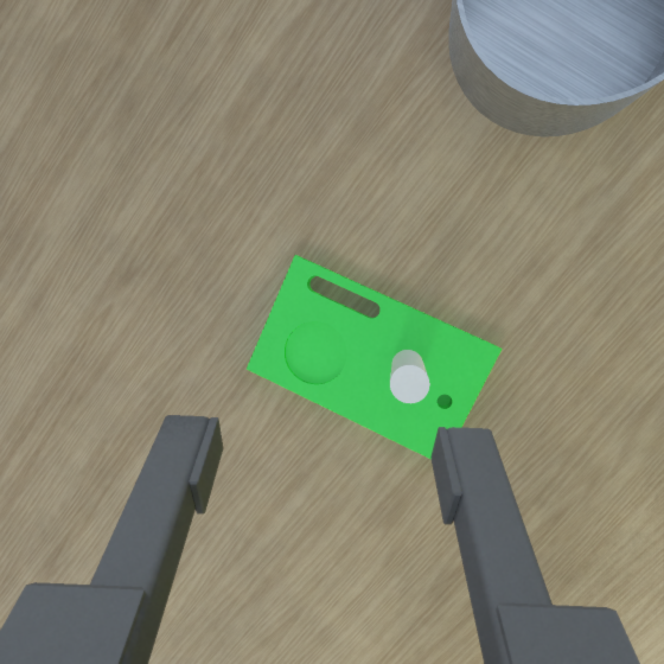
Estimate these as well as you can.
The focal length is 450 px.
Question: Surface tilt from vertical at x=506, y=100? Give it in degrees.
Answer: 2 deg

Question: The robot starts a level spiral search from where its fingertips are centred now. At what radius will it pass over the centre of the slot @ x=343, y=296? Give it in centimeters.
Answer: 4.2 cm

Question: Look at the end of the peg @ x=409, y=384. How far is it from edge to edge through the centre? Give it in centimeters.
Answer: 1.8 cm

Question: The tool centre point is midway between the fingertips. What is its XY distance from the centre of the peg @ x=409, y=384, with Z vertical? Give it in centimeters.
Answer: 2.6 cm

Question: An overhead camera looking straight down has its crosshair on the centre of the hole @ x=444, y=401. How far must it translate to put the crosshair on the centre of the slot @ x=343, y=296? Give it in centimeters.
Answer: 8.4 cm

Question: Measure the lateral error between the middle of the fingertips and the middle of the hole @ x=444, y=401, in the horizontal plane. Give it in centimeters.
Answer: 5.1 cm

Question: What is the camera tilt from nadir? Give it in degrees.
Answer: 10 deg

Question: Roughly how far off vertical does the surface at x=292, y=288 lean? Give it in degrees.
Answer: 90 deg

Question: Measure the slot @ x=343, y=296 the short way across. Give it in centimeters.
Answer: 1.0 cm

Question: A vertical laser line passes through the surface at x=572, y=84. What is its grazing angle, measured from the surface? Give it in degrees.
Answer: 90 deg

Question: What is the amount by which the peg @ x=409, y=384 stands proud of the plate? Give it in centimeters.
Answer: 5.4 cm

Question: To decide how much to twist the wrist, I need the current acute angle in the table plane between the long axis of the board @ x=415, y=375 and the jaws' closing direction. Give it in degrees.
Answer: 22 deg

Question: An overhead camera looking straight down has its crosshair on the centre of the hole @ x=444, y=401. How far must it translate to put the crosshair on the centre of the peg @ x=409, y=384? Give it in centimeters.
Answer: 3.0 cm

